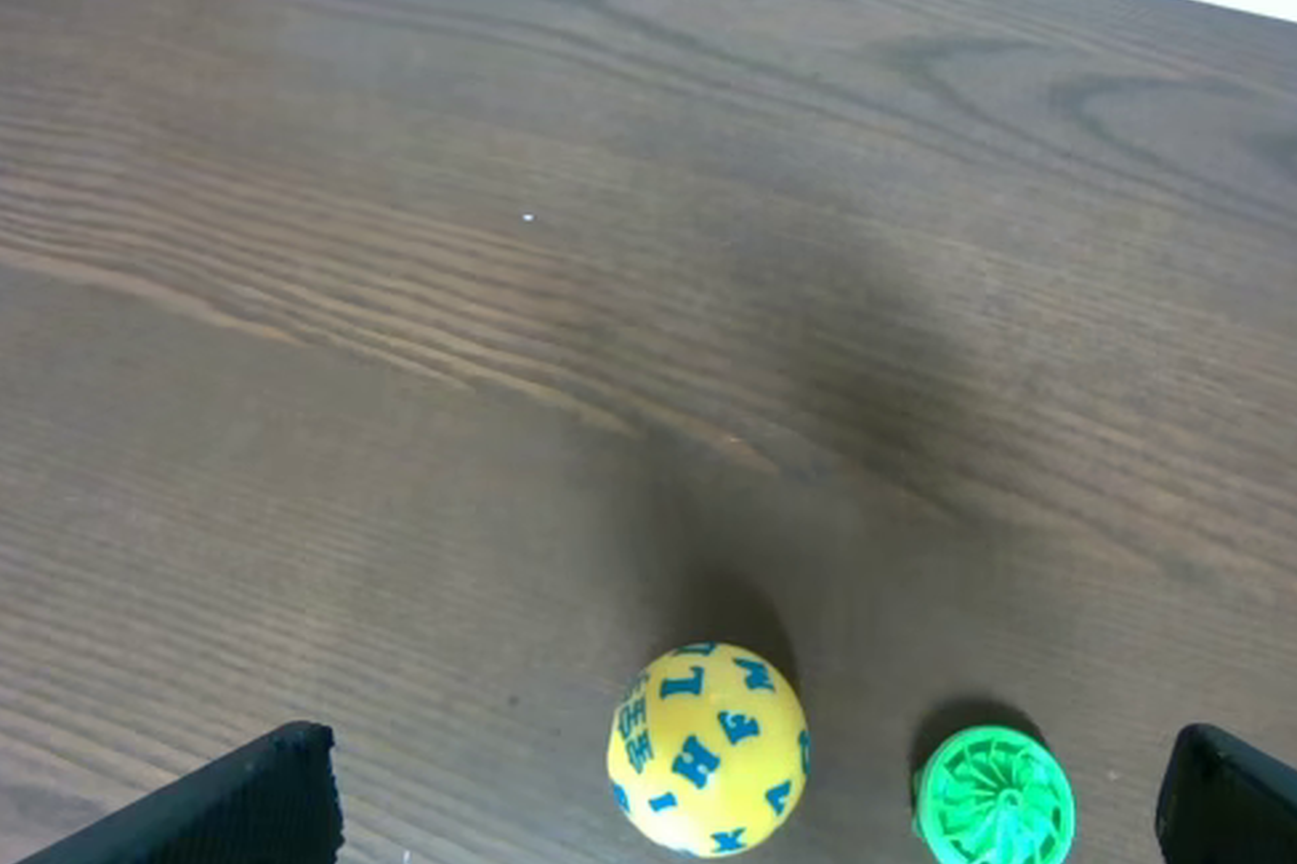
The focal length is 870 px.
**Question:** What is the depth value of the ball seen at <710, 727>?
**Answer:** 25.5 cm.

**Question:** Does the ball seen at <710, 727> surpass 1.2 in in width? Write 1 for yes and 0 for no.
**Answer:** 1

